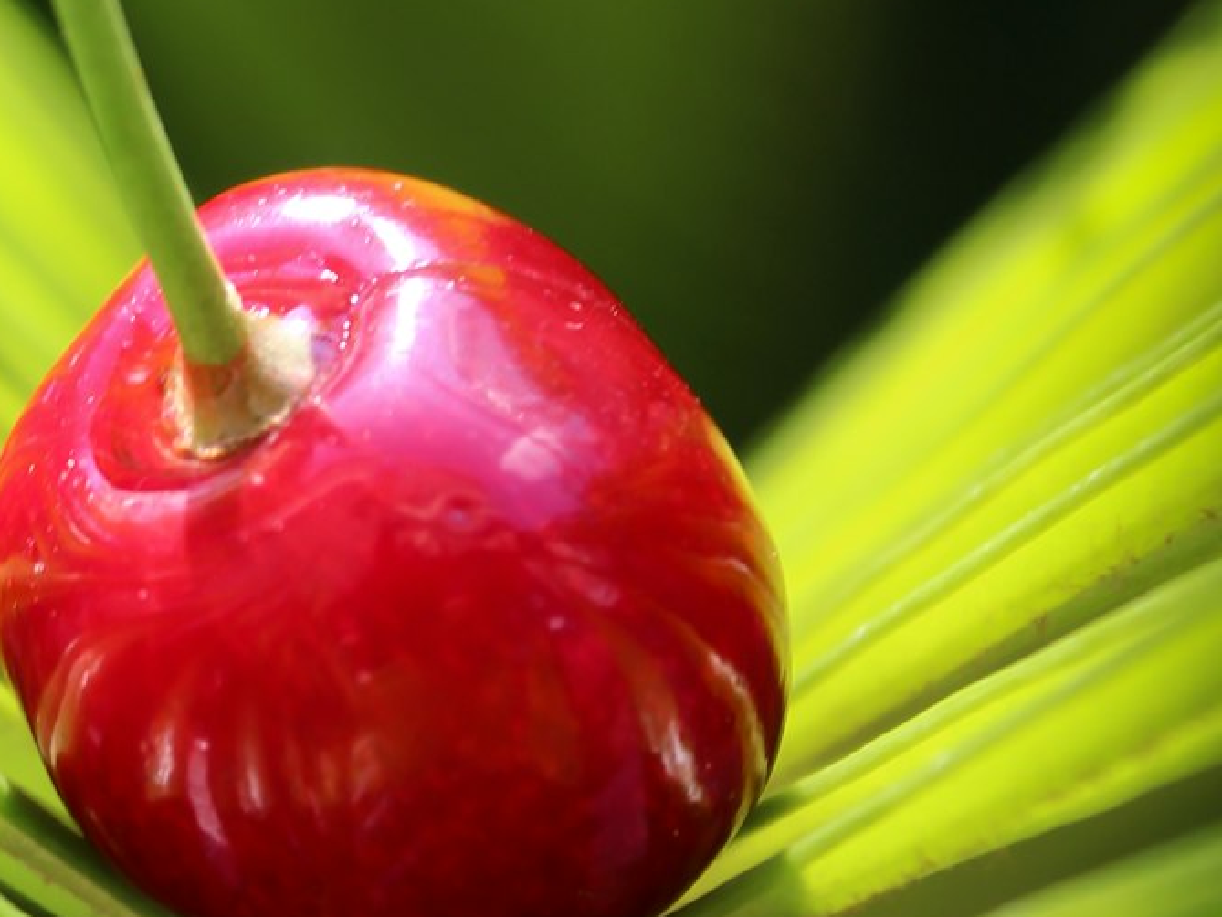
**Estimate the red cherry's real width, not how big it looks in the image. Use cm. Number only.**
2.3

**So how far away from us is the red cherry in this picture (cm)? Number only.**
11.2

